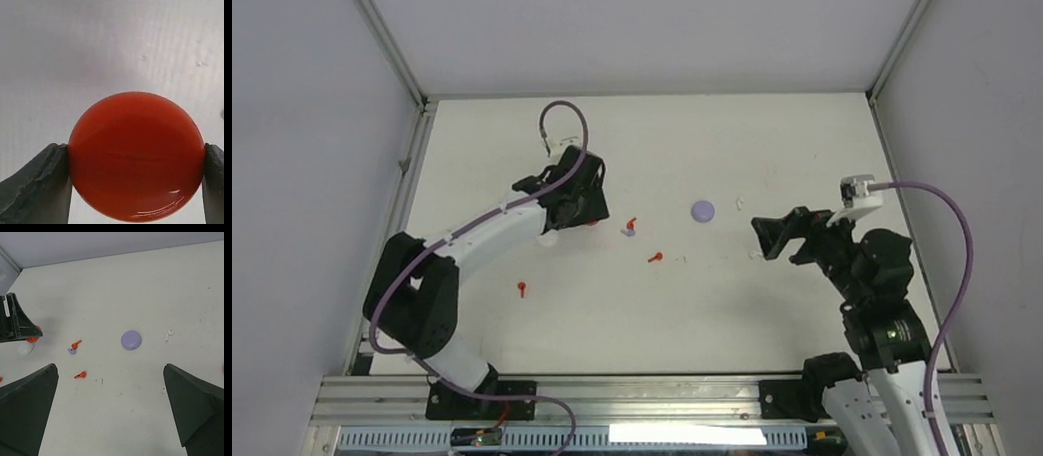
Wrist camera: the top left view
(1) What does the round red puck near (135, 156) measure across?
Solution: 1.8 in
